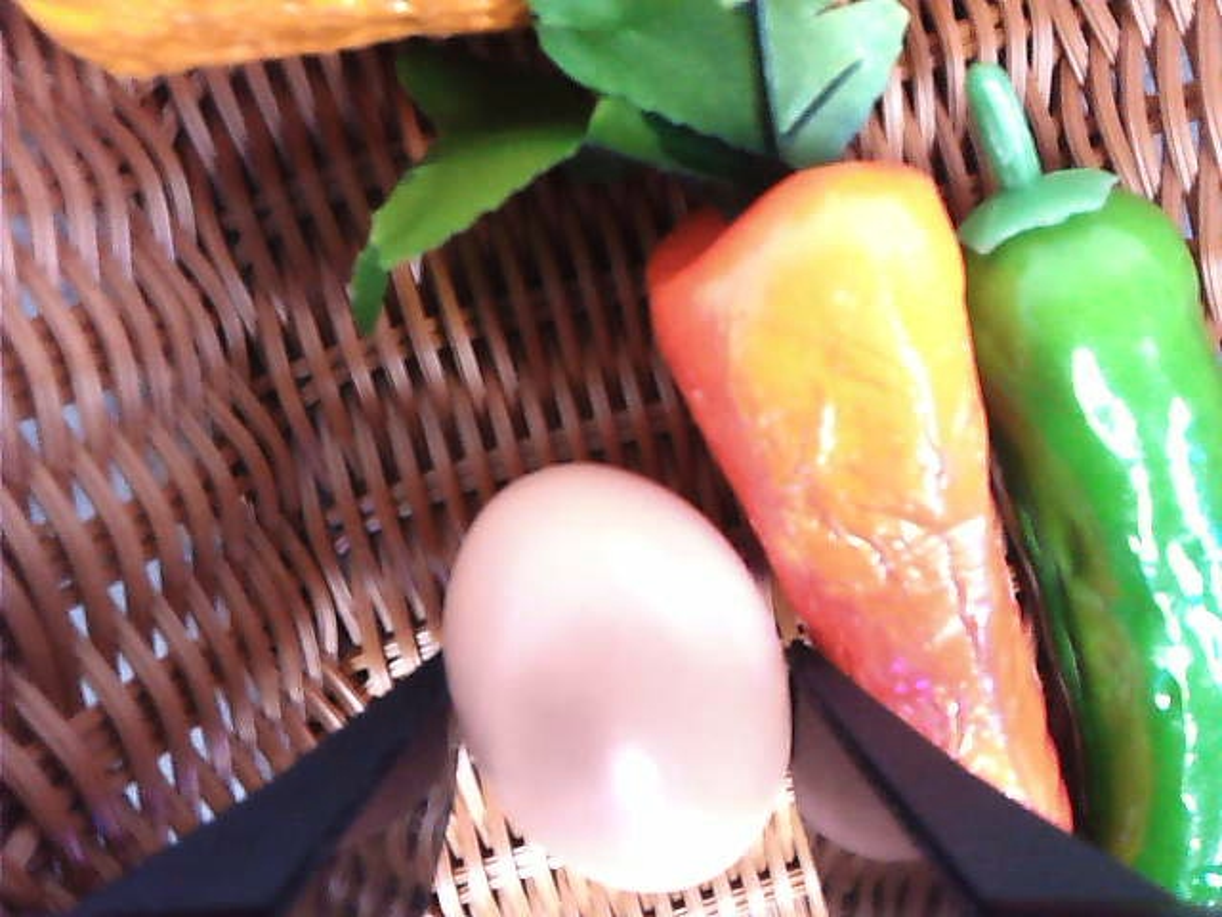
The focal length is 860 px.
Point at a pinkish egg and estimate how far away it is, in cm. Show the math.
Location: (617, 675)
Endpoints: (464, 729), (772, 626)
Size in pixels = sqrt((772 - 464)**2 + (729 - 626)**2) = 325 px
Physical size ~ 3.9 cm
Depth = focal length * physical size / size in pixels = 860 * 3.9 / 325 = 10.3 cm
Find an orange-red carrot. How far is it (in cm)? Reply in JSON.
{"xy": [862, 478], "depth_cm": 10.4}
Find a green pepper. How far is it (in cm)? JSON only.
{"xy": [1117, 499], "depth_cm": 11.3}
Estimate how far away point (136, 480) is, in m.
0.107
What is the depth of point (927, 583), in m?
0.110
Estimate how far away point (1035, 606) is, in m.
0.134
